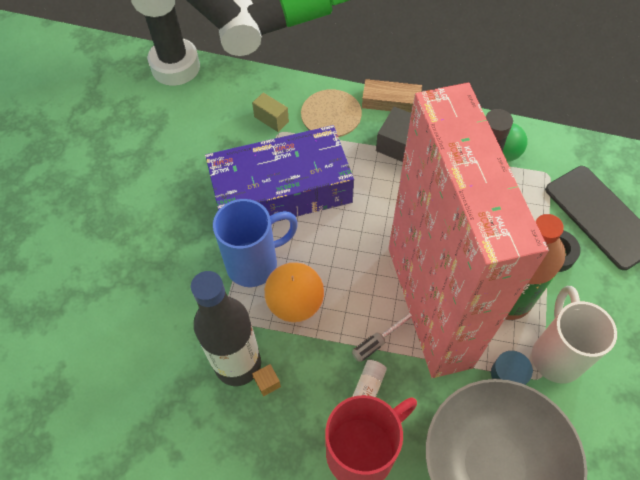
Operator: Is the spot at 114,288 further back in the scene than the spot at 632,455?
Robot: Yes.
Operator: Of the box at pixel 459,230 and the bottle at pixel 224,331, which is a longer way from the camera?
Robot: The bottle.
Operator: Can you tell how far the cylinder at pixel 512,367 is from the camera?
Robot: 76.1 cm.
